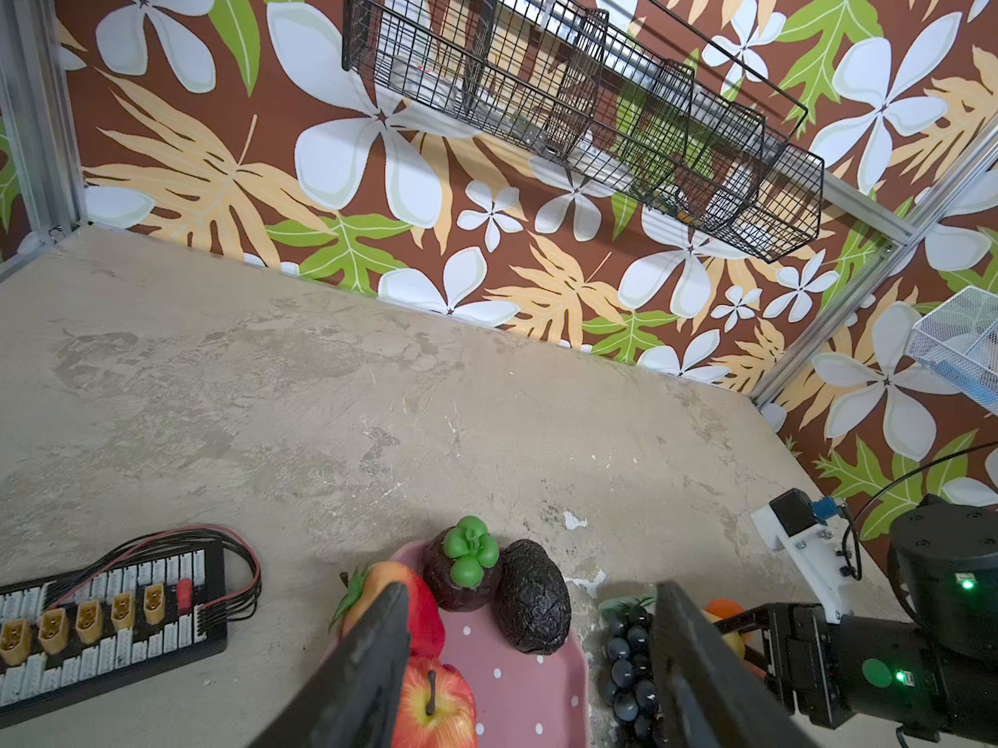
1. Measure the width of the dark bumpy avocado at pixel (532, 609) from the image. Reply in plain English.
Around 0.057 m, I'd say.
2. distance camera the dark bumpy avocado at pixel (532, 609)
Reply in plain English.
0.311 m.
